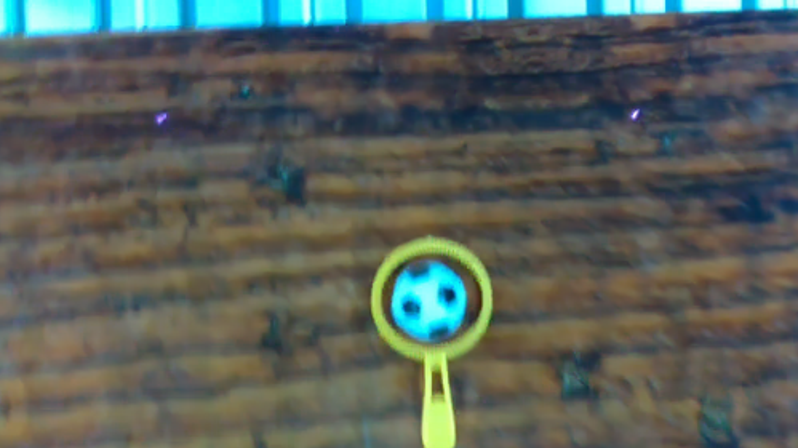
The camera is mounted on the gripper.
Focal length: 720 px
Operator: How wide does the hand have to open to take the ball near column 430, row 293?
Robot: 35 millimeters
